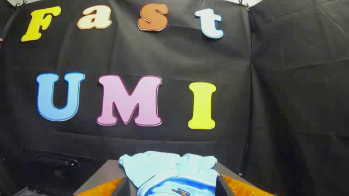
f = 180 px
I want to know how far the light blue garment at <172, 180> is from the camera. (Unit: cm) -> 32.8
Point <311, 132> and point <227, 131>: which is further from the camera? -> point <227, 131>
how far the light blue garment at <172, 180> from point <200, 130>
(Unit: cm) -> 68.1
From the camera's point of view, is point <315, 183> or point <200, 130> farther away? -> point <200, 130>
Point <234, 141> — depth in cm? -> 101.5
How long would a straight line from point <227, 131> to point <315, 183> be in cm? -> 62.3
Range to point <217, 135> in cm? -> 100.1
